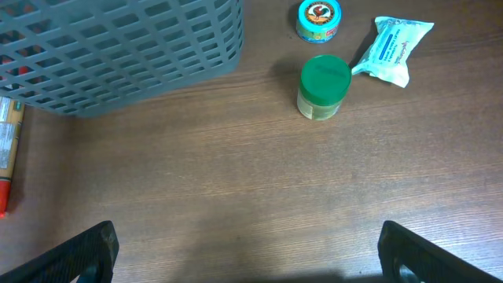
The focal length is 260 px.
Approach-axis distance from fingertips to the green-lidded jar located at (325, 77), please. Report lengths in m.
About 0.271 m.
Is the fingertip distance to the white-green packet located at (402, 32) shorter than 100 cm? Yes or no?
Yes.
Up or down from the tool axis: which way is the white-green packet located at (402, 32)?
Up.
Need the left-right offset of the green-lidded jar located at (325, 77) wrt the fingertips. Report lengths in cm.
Right by 10.0 cm.
